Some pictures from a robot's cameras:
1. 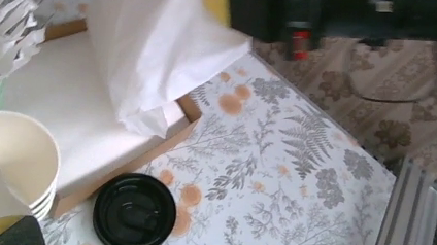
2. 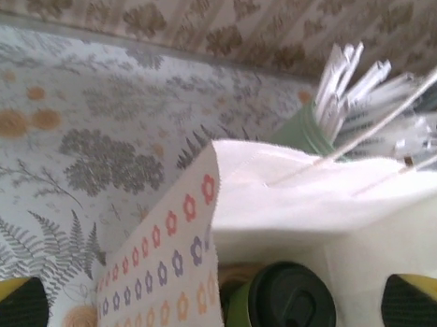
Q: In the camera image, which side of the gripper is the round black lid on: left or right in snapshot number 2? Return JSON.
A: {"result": "right"}
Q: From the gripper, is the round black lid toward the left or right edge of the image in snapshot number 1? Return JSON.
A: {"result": "left"}
